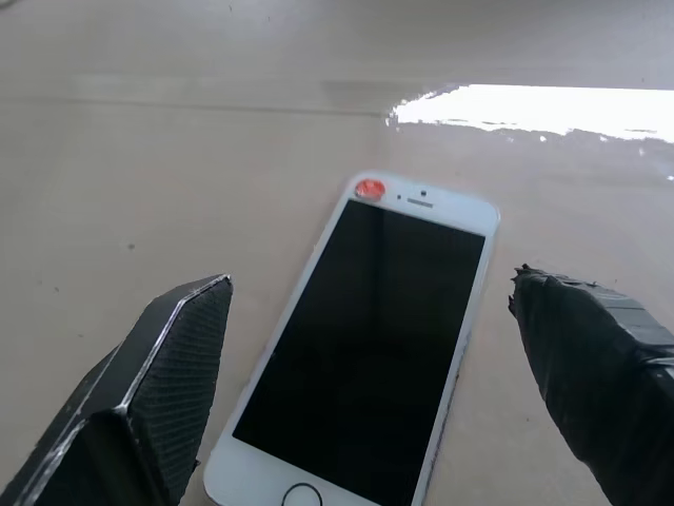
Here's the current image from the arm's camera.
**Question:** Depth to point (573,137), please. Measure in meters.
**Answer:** 0.174 m

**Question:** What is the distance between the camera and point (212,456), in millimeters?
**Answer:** 120 mm

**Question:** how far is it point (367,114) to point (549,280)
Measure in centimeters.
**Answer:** 12.9 cm

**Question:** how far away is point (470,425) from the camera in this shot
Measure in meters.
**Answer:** 0.118 m

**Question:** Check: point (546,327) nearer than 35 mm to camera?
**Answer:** no

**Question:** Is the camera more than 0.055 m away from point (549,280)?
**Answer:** yes

